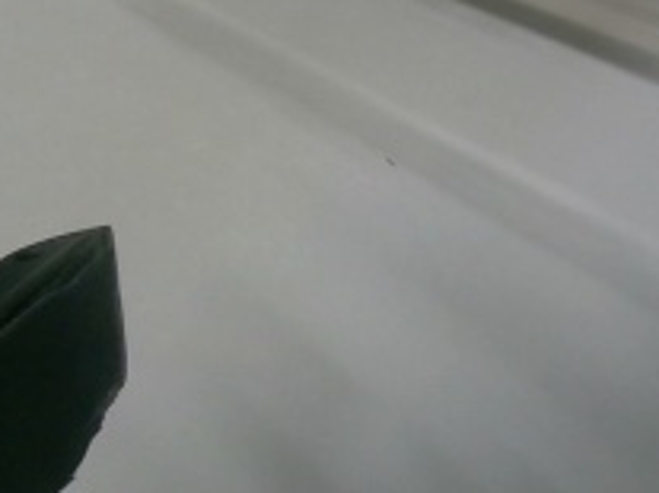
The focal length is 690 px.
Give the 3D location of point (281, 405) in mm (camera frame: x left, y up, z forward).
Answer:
(10, -35, 155)

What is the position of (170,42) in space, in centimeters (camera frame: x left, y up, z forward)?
(5.4, 7.0, 24.1)

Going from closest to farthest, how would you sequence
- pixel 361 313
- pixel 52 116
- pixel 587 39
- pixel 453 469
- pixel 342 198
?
pixel 453 469 < pixel 361 313 < pixel 342 198 < pixel 587 39 < pixel 52 116

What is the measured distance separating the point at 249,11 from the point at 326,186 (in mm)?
90

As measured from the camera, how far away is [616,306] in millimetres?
154

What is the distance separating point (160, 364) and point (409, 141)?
89 mm

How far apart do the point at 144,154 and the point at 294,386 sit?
0.302ft

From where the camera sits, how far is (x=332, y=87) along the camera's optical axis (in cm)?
21.3

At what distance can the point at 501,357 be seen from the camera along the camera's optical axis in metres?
0.152

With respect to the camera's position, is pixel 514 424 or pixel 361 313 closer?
pixel 514 424

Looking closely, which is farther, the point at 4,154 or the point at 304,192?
the point at 4,154

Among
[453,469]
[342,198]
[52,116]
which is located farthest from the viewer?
[52,116]

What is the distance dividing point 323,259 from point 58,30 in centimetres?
15.0

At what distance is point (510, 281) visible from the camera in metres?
0.162

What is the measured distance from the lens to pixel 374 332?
0.161m

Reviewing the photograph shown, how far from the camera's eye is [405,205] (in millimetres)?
182

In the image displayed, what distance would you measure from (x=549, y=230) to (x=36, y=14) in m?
0.208

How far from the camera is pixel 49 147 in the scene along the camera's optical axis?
0.720 feet

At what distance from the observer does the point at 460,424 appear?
145 mm

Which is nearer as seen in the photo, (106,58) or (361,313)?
(361,313)

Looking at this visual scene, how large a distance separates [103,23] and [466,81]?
0.136 m

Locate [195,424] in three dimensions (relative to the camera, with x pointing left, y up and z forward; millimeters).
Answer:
(29, -39, 156)

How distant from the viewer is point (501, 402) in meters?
0.146
